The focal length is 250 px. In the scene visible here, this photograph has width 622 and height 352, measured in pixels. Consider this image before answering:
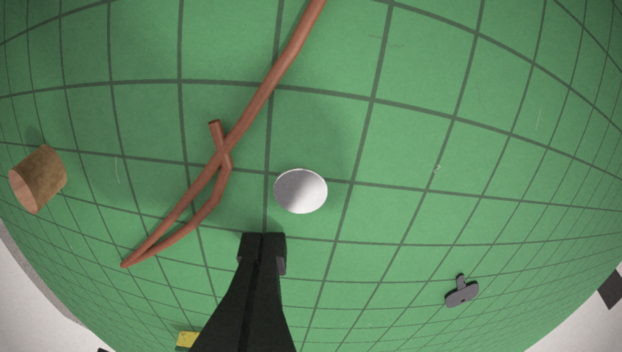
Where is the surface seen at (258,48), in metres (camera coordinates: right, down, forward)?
(-0.017, -0.040, 0.072)

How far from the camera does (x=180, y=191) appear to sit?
0.102 m

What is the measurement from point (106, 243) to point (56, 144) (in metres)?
0.073

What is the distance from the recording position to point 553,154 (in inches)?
3.57

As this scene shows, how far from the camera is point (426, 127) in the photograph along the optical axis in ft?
0.284

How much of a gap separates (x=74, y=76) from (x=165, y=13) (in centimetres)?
5.6

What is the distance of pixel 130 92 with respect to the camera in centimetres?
7.7

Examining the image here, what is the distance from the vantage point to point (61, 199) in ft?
0.350

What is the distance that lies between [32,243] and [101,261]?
0.134 metres

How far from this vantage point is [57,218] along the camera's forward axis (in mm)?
117

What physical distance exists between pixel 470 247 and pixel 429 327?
0.114 meters

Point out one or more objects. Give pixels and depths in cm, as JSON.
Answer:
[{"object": "cylinder", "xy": [37, 178], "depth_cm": 7.4}, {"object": "key", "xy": [461, 292], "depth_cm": 14.7}, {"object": "coin", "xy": [300, 190], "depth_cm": 9.9}]

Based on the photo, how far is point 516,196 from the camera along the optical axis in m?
0.105

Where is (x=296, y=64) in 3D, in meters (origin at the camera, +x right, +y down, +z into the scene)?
(-0.005, -0.036, 0.075)

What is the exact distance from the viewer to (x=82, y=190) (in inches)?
4.03
